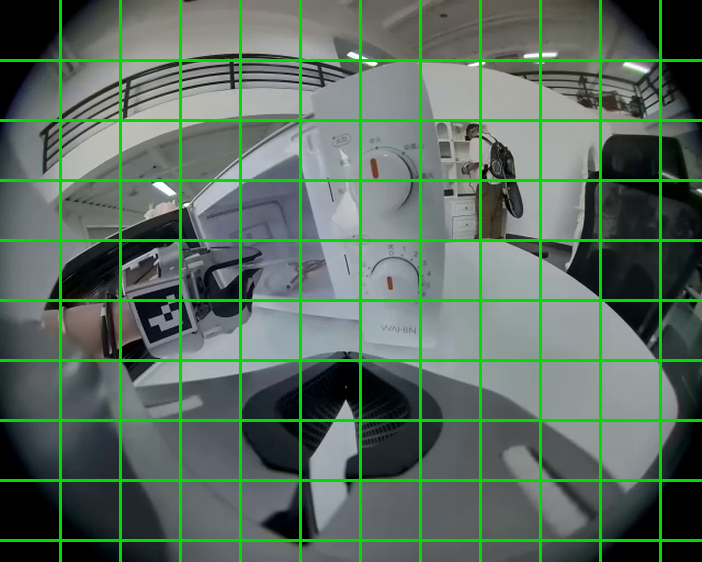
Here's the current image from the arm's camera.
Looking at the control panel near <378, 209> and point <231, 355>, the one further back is point <231, 355>.
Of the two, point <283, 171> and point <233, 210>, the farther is point <233, 210>.
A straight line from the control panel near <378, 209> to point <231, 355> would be 312 mm long.
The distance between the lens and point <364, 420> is 82 mm.
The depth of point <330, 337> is 225 mm.
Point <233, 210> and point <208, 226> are 67 mm apart.
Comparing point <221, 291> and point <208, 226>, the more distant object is point <208, 226>.
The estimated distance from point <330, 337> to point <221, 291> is 155 mm.
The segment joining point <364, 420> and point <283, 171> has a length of 254 mm.
